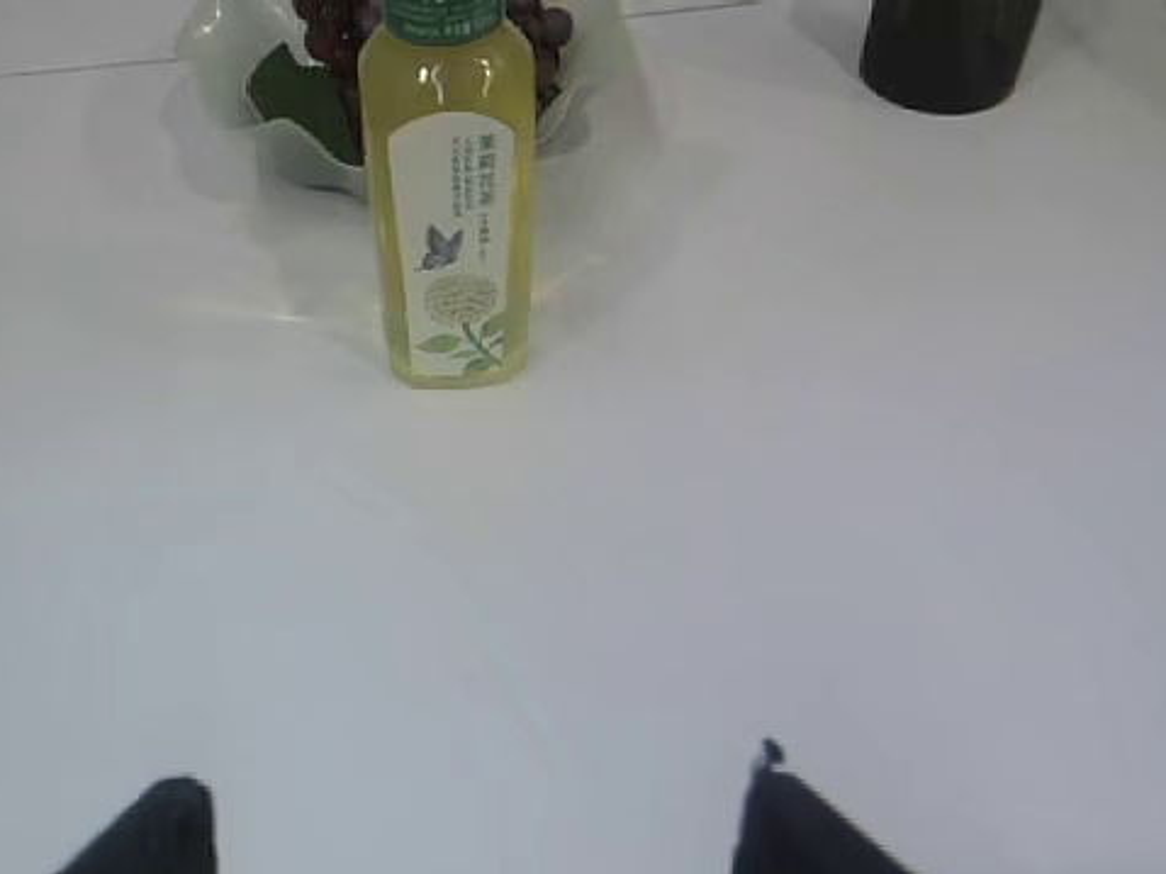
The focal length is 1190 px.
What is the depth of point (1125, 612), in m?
0.420
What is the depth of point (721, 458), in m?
0.471
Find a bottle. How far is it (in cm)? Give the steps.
Location: (451, 198)
Endpoints: (371, 194), (531, 194)
Apparent span = 531 − 371 = 160 px
True span ≈ 5.9 cm
Distance = focal length × true span / apparent span = 1190 × 5.9 / 160 = 43.9 cm
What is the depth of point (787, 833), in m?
0.103
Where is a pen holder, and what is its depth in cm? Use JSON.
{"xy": [938, 49], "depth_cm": 59.8}
